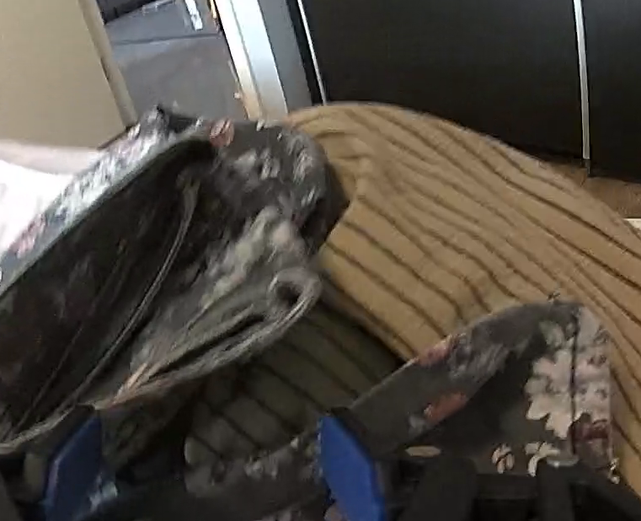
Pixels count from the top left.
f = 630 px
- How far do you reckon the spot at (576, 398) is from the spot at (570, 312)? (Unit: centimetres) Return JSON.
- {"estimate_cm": 2.8}
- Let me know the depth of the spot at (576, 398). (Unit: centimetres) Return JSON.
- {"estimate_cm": 19.1}
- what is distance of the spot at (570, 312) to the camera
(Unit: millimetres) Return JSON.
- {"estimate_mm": 197}
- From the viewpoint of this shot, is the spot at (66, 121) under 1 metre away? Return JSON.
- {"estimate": false}
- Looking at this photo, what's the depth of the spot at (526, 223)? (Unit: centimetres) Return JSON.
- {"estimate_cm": 26.0}
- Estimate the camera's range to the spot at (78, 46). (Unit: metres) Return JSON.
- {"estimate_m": 2.093}
